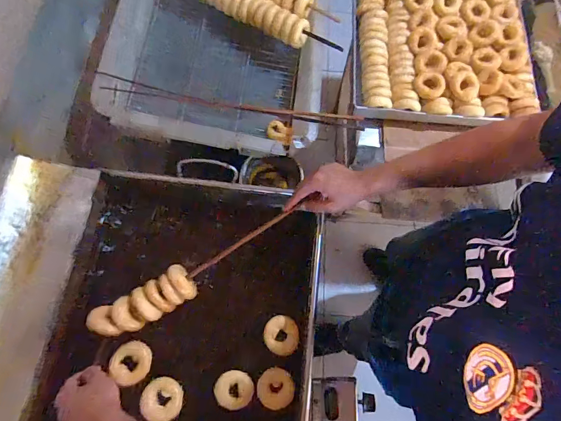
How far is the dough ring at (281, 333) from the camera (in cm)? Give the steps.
Opposite edges: (281, 315), (281, 356)
Physical span: about 8.4 cm
Apparent span = 356 - 315 = 41 px
Focal length: about 370 px
Depth = focal length * physical span / apparent span = 370 * 8.4 / 41 = 75.8 cm
